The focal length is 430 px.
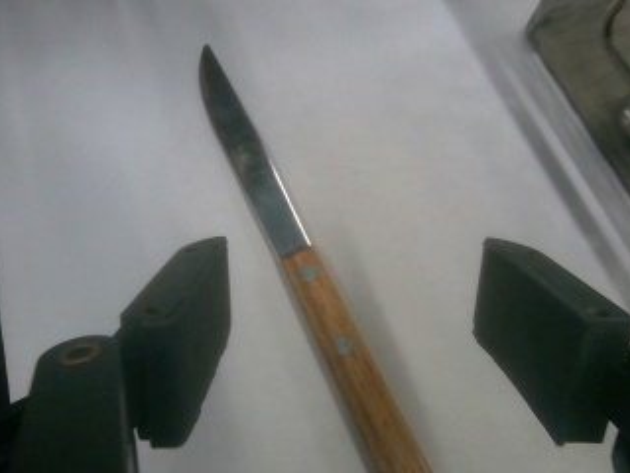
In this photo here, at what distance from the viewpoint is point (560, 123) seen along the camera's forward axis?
180 mm

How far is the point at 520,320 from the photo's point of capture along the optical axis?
84mm

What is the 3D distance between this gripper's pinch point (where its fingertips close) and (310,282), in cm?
3.9

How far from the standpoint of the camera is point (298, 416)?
0.15 meters

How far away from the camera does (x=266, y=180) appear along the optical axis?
17.0cm

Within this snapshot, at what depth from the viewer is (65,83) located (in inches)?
7.28

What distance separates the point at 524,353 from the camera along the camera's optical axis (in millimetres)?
83

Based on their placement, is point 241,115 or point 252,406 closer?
point 252,406

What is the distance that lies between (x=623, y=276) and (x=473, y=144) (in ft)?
0.25

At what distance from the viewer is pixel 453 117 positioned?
7.13 inches

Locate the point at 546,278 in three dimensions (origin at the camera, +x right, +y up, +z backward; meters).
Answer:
(0.043, -0.008, -0.079)

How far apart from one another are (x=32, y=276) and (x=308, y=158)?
11.4 cm

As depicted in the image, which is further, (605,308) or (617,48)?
(617,48)

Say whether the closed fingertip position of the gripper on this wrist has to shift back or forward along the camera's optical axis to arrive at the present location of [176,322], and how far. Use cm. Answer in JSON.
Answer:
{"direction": "back", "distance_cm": 4.4}

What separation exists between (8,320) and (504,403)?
0.18 meters

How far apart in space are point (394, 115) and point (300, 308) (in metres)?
0.09

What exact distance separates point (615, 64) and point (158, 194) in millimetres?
177

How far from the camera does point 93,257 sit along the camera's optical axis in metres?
0.16

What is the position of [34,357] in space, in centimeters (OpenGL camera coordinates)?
(-10.0, -4.3, -15.1)

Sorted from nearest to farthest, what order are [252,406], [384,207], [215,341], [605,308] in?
[605,308]
[215,341]
[252,406]
[384,207]

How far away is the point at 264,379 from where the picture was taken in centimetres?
14.9

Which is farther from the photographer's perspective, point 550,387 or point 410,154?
point 410,154

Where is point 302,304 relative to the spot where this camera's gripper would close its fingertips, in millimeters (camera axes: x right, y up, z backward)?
(-13, -17, -38)

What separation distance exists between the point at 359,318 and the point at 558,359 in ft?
0.28

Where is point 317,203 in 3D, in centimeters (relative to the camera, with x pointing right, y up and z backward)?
(0.1, 1.3, -16.9)

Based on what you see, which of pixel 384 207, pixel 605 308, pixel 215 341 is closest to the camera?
pixel 605 308

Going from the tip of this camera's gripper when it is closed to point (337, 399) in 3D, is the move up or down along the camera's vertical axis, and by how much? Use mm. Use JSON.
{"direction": "down", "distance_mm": 49}
